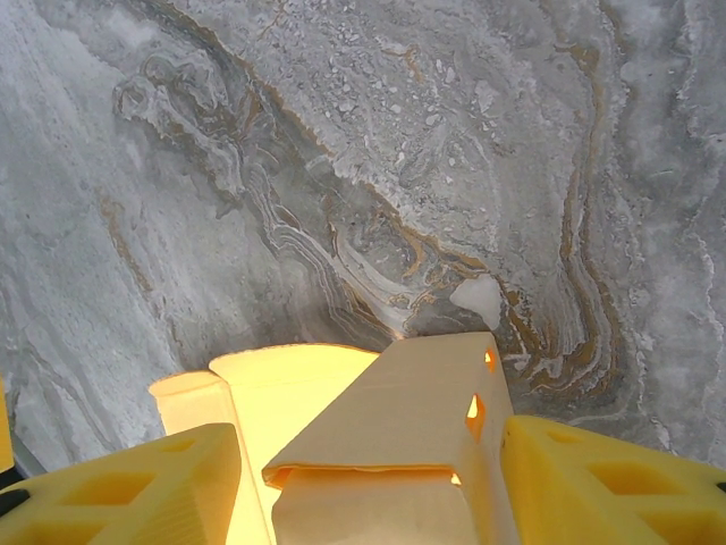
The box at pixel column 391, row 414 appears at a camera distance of 11 cm.
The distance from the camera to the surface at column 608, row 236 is 15 cm.
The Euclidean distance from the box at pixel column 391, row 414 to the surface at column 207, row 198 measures 16 cm.
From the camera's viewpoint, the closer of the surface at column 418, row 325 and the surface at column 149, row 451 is the surface at column 149, row 451.
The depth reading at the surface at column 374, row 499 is 8 cm.
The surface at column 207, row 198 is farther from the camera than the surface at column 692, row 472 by 16 cm.
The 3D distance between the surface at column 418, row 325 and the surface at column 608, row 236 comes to 8 cm.
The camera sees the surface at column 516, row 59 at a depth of 16 cm.
